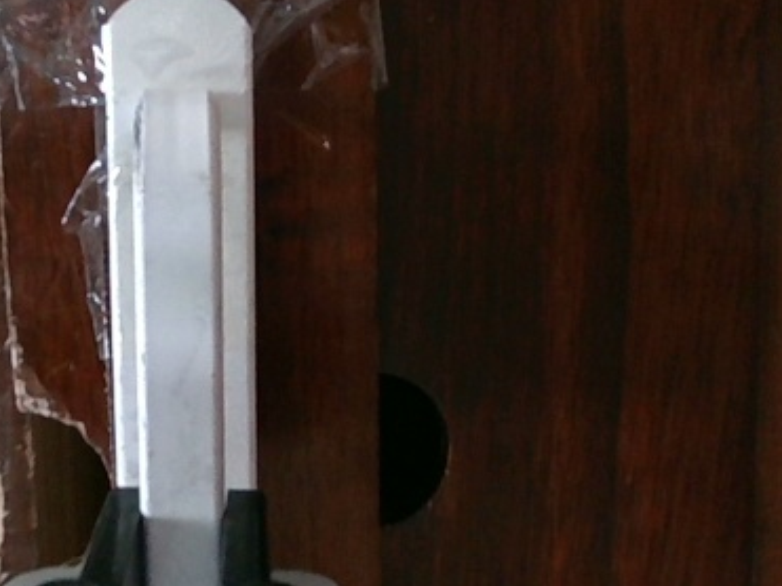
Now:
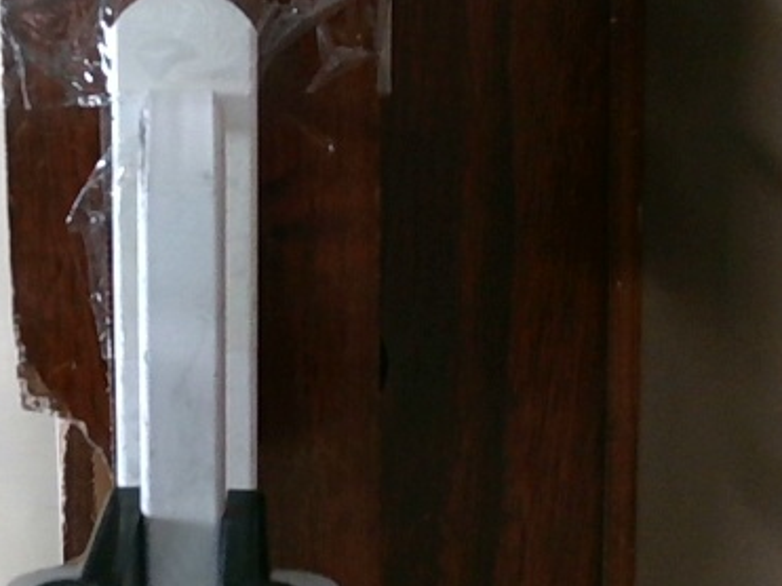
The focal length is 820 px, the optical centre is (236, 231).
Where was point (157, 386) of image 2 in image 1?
moved
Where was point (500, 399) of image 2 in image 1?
[607, 492]
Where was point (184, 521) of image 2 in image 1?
moved
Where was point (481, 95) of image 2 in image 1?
[581, 65]
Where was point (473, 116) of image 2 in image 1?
[569, 95]
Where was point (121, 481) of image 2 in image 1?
on the gripper
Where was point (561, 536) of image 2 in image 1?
out of view
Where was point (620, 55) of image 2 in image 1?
out of view
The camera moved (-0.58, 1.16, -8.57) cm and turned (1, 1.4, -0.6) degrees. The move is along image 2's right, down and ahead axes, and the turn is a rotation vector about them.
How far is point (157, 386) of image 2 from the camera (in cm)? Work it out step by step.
Same point in image 1: it moved, so can't triangulate
Estimated depth ≈ 13.4 cm
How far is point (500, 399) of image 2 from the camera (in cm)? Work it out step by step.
Same point in image 1: (607, 492)
Lens distortion: small
Corrected for the turn = (607, 492) rotated by (-1, -1.4, 0.6) degrees = (582, 509)
Disparity in y = 509 − 399 = 110 px
Pixels from centre = 509 − 231 = 278 px
Depth = (focal length × move down − pixels from centre × move ahead) / disparity = (820 × 1.16 − 278 × (-8.57)) / 110 = (951.2 − (-2382.46)) / 110 = 3333.66 / 110 = 30.3 cm
